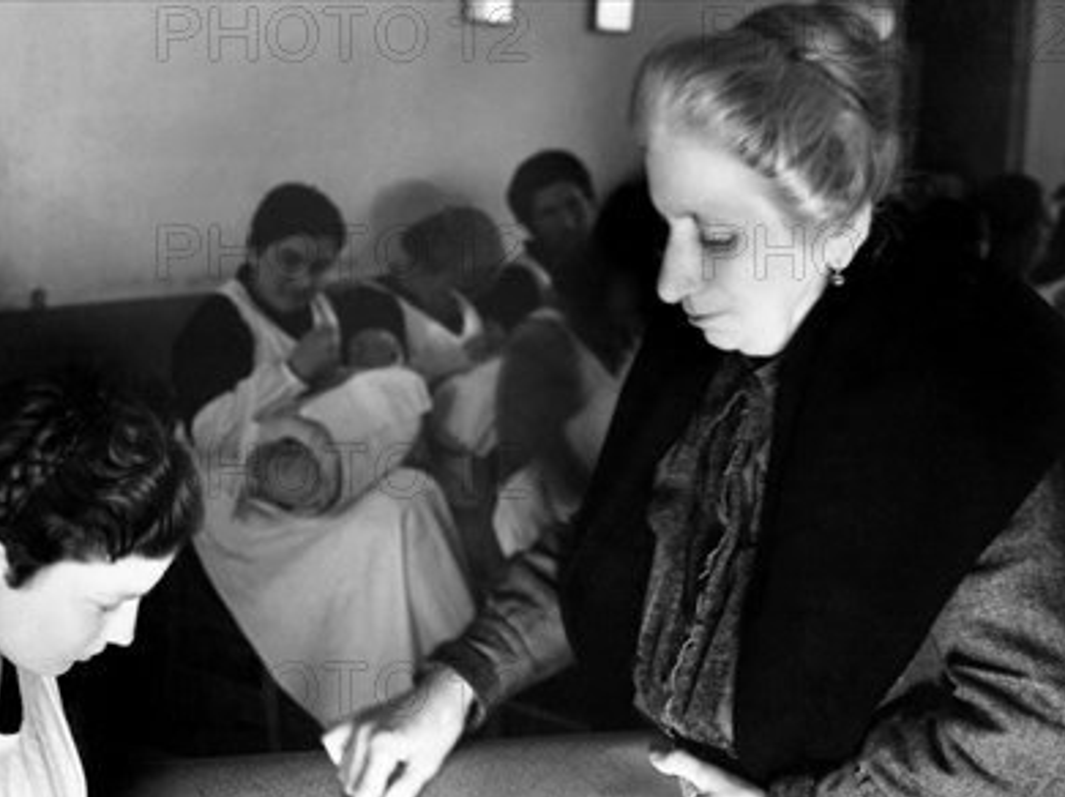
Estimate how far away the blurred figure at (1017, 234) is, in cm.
286.7
